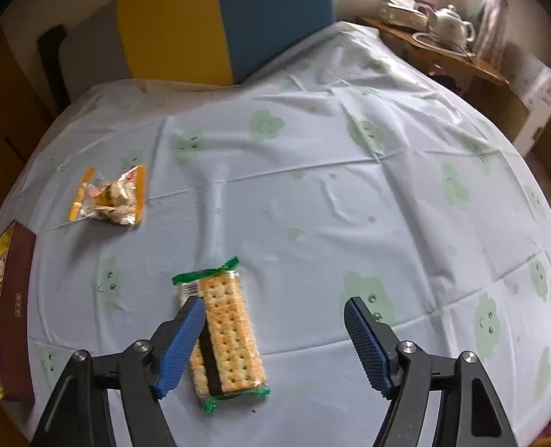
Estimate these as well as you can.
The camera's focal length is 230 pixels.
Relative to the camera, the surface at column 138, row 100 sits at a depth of 23.8in.
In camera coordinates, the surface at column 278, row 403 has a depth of 4.9in.
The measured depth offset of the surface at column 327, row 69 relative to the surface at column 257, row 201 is 11.2in.
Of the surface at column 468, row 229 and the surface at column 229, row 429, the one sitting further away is the surface at column 468, row 229.
